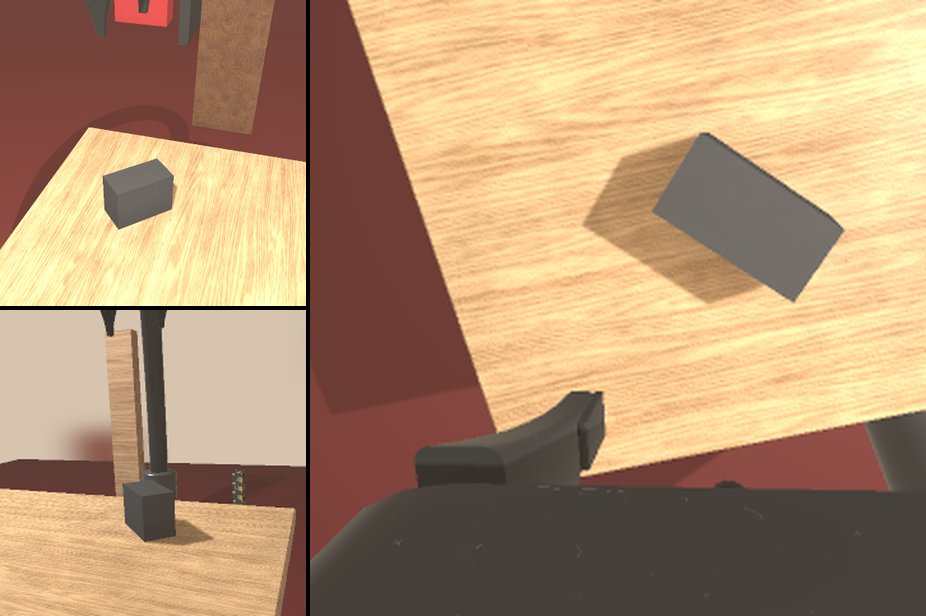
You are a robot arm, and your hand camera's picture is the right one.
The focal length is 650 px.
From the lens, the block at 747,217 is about 36.8 cm away.
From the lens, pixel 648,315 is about 47.0 cm away.
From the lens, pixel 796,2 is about 39.8 cm away.
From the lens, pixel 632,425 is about 49.4 cm away.
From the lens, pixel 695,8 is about 41.2 cm away.
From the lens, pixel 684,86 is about 42.5 cm away.
